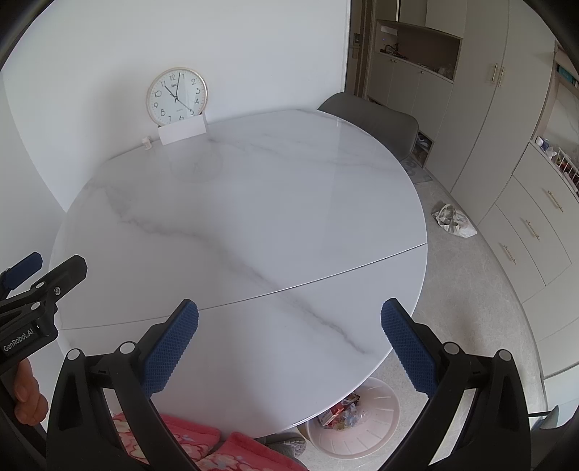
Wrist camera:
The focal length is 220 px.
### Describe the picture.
A bare, glossy white table with a clock at its far end stands beside pale cabinets, with black and blue gripper jaws in the foreground.

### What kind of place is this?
A room with a table and cabinets

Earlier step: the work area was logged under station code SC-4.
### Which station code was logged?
SC-4

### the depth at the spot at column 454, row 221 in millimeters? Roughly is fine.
Approximately 1360 millimetres.

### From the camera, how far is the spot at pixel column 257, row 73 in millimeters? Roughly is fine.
Approximately 713 millimetres.

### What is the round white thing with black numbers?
It is an analog clock.

